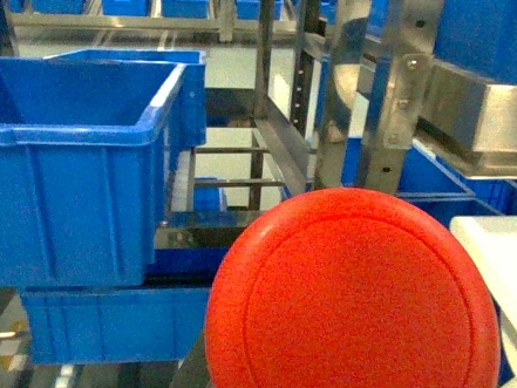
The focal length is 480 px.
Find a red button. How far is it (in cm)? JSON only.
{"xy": [353, 326], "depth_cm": 6.4}
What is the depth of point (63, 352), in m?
0.915
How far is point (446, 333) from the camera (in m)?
0.064
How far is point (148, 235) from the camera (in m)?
0.488
